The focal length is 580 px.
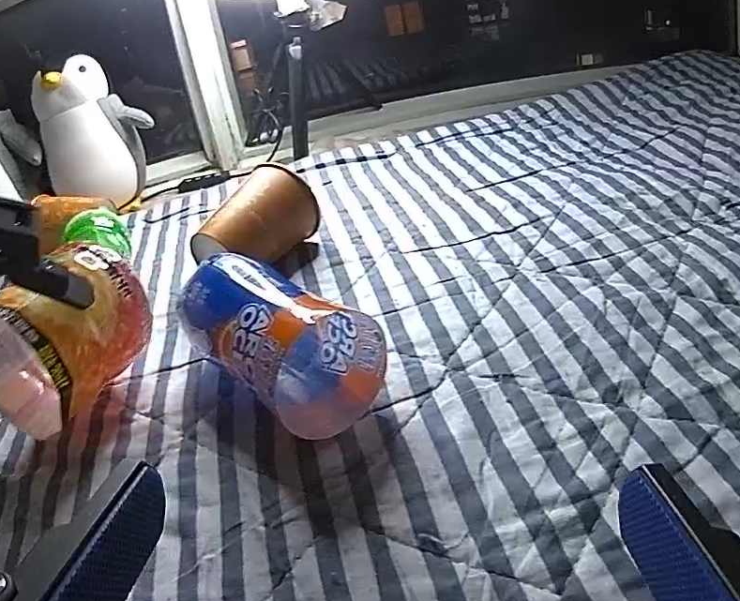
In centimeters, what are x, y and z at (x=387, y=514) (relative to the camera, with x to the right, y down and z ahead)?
(0.7, 9.3, 24.2)

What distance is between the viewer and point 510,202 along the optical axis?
0.472 meters

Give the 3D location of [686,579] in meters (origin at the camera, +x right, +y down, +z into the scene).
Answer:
(0.053, 0.048, 0.080)

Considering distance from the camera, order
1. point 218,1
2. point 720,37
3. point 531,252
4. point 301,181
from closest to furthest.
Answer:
point 531,252 → point 301,181 → point 218,1 → point 720,37

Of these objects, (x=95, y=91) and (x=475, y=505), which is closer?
(x=475, y=505)

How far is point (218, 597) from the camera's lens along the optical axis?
0.713ft

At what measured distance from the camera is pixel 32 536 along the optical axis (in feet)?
0.839

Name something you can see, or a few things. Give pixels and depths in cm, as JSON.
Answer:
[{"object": "blue-and-orange cup", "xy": [294, 356], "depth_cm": 25.7}]

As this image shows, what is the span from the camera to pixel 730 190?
1.357 feet

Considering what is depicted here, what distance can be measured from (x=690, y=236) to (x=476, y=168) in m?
0.237

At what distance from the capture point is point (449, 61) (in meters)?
0.783

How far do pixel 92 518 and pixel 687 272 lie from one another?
0.362m

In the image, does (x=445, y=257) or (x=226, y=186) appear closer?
(x=445, y=257)

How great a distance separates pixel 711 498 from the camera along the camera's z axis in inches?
8.10

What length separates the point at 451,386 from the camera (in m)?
0.304

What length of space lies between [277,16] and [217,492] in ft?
1.799

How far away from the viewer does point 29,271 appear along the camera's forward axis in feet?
0.814

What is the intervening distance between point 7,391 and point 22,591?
228 mm
